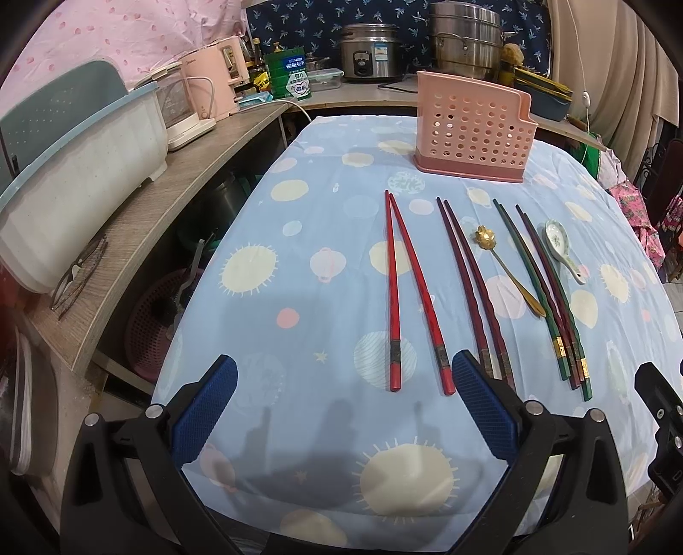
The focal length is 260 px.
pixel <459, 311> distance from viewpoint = 20.6 centimeters
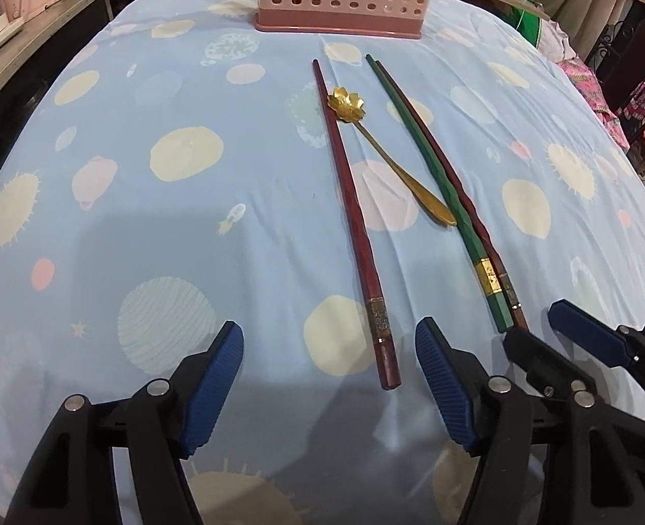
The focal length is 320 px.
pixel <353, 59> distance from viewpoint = 22.5 centimeters
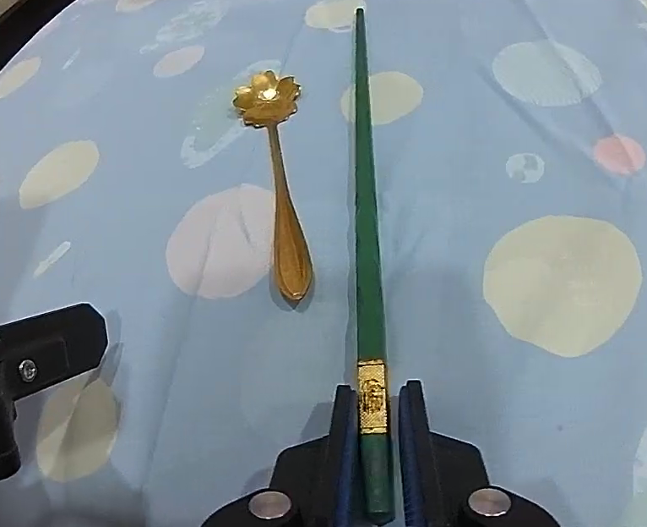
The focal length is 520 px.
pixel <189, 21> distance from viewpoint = 29.8 centimeters
